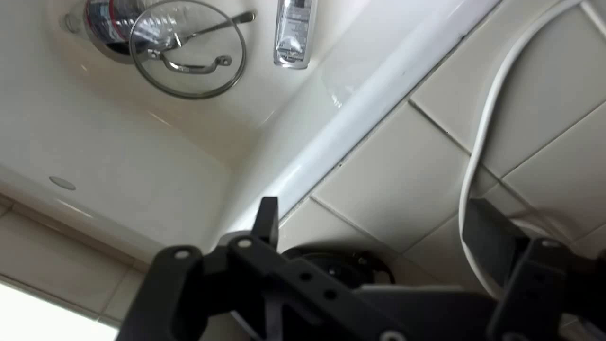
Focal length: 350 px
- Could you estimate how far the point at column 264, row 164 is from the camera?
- 50.9 cm
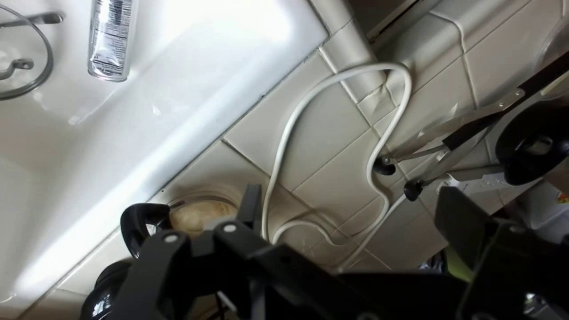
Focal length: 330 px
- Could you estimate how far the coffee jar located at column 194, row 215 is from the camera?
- 41.9 cm
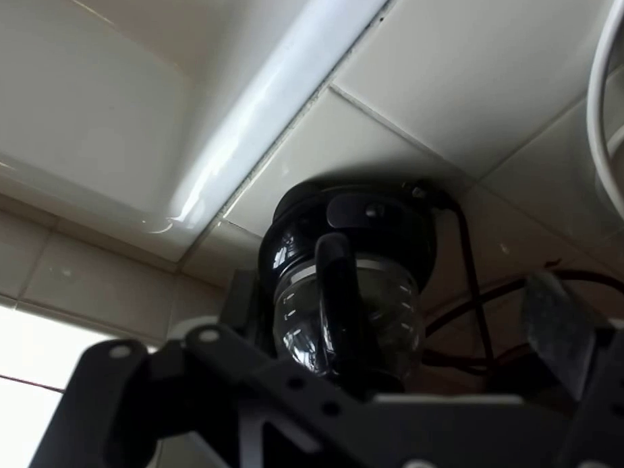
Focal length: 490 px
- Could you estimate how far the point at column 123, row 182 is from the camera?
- 40.6 cm
